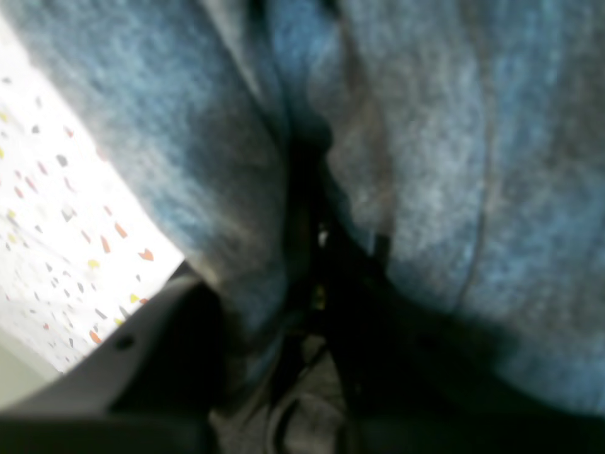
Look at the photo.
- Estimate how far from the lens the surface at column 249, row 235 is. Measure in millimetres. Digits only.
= 84
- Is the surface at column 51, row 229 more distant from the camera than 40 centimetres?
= no
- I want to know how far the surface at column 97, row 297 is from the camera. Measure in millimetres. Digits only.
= 226
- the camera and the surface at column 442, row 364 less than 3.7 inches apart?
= yes
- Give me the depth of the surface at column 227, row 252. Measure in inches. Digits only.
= 3.3
